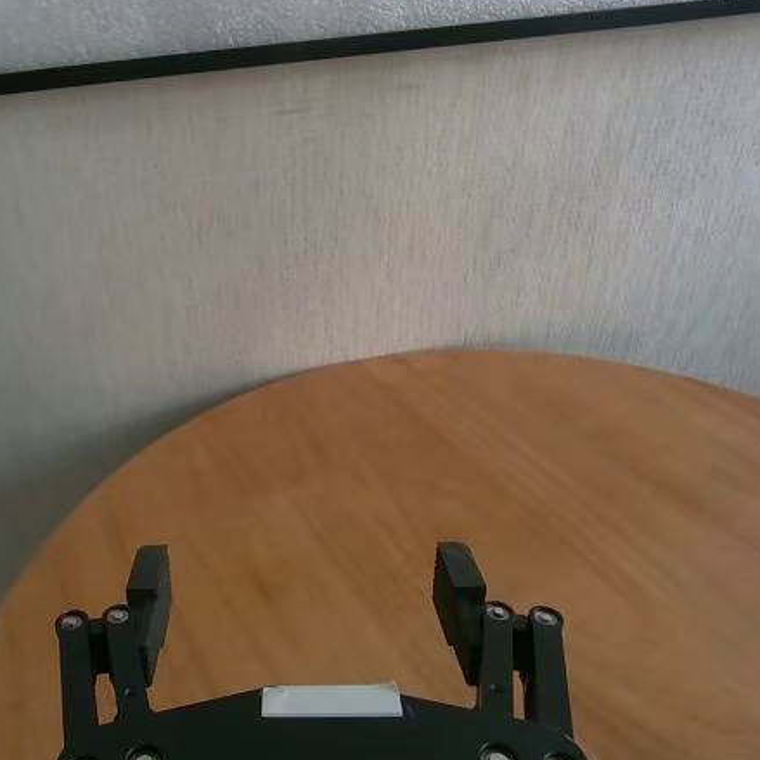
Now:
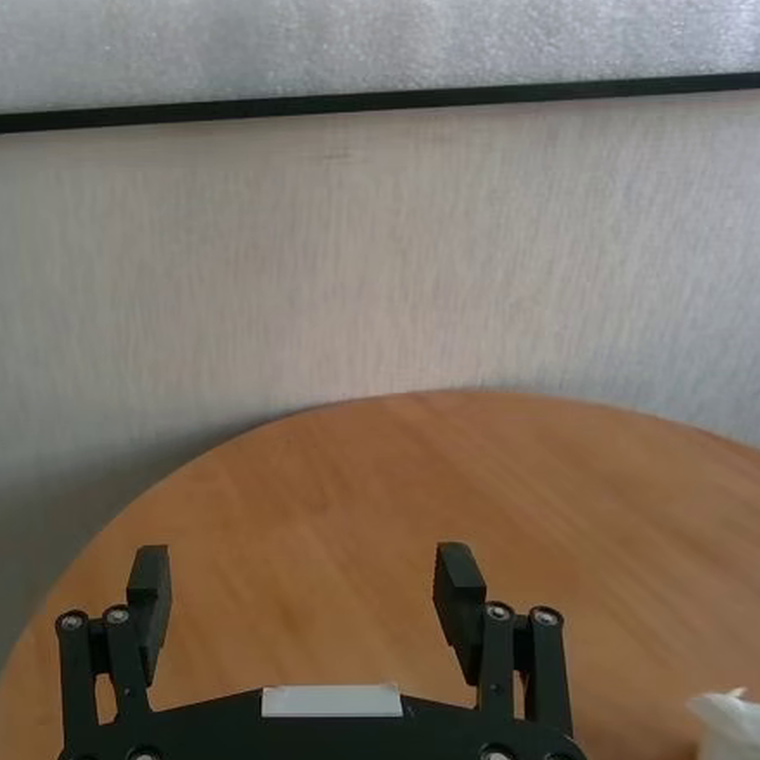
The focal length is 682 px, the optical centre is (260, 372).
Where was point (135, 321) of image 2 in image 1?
[100, 294]
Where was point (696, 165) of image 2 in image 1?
[678, 101]
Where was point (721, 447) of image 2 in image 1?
[711, 395]
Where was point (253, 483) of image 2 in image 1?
[229, 455]
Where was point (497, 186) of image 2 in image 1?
[469, 133]
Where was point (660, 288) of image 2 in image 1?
[645, 234]
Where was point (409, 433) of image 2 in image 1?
[389, 396]
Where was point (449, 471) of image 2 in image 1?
[430, 433]
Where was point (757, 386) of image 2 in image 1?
[749, 332]
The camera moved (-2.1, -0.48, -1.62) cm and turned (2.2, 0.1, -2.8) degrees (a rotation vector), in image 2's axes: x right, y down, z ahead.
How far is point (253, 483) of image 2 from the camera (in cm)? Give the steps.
In image 1: (229, 455)
Lens distortion: small
Corrected for the turn = (229, 455) rotated by (-2.2, -0.1, 2.8) degrees = (223, 480)
Shift in x = 223 - 253 = -30 px
Pixels from centre = 223 - 260 = -37 px
Depth = (focal length * move right - pixels from centre * move ahead) / shift = (682 * (-2.1) - (-37) * (-1.62)) / (-30) = (-1432.2 - 59.94) / (-30) = -1492.14 / (-30) = 49.7 cm
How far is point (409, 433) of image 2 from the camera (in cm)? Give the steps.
In image 1: (389, 396)
Lens distortion: small
Corrected for the turn = (389, 396) rotated by (-2.2, -0.1, 2.8) degrees = (386, 429)
Shift in x = 386 - 409 = -23 px
Pixels from centre = 386 - 260 = 126 px
Depth = (focal length * move right - pixels from centre * move ahead) / shift = (682 * (-2.1) - 126 * (-1.62)) / (-23) = (-1432.2 - (-204.12)) / (-23) = -1228.08 / (-23) = 53.4 cm
